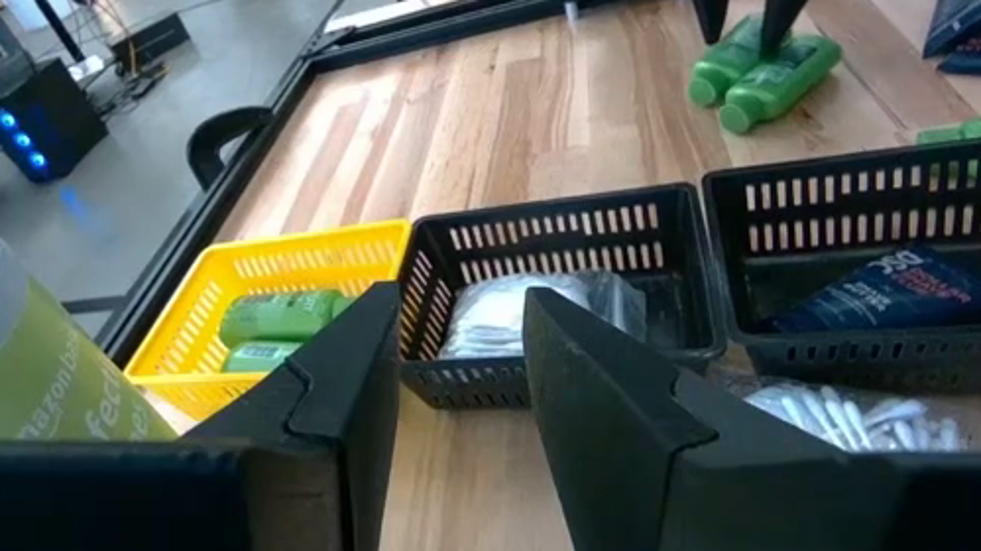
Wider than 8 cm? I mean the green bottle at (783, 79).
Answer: No.
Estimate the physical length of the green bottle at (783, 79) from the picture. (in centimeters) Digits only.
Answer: 9.4
